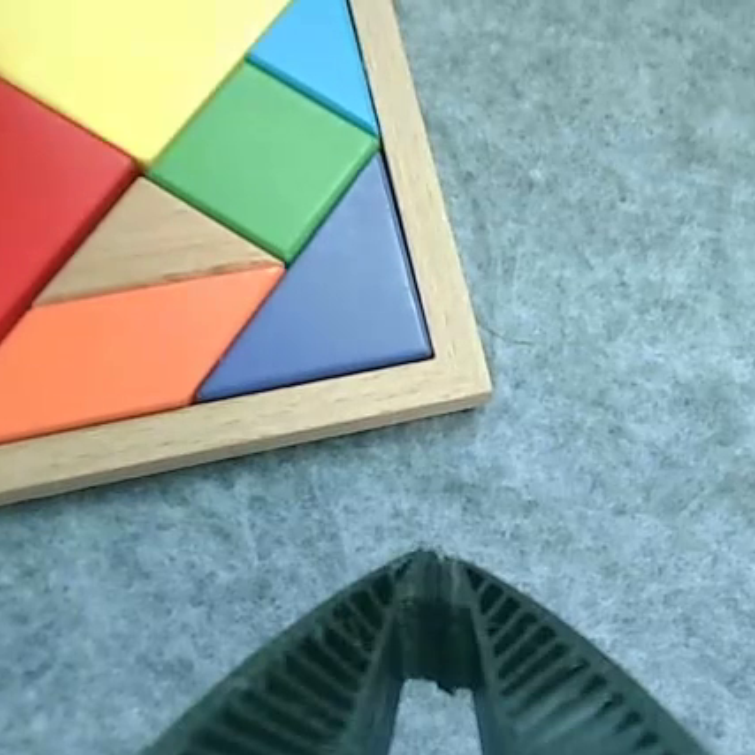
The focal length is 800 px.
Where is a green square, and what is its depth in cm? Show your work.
Location: (267, 160)
Opposite edges: (195, 116), (335, 202)
Span in pixels = √((335 - 195)² + (202 - 116)²) = 164 px
True span ≈ 3.6 cm
Depth = focal length × true span / span in pixels = 800 × 3.6 / 164 = 17.6 cm
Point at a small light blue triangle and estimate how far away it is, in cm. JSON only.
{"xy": [320, 53], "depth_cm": 18.1}
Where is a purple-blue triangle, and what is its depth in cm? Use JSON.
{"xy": [338, 292], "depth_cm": 16.8}
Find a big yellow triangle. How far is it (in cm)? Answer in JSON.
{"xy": [119, 61], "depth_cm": 17.7}
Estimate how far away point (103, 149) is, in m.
0.169
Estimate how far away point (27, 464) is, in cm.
15.2
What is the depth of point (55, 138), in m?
0.169
